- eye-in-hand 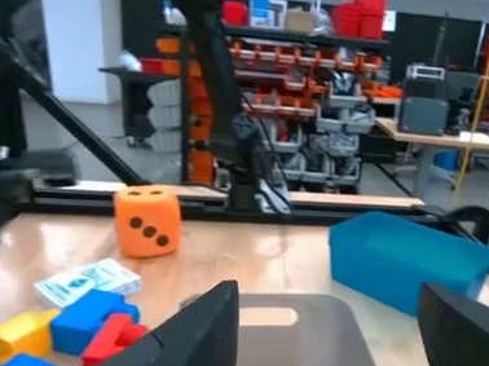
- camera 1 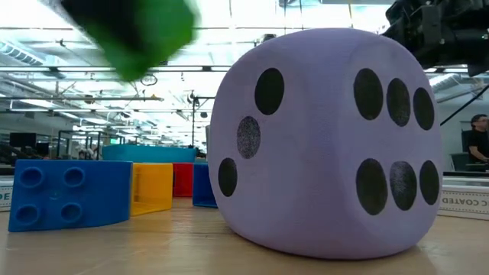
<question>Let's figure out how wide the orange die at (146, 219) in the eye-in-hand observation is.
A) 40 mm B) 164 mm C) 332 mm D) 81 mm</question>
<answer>D)</answer>
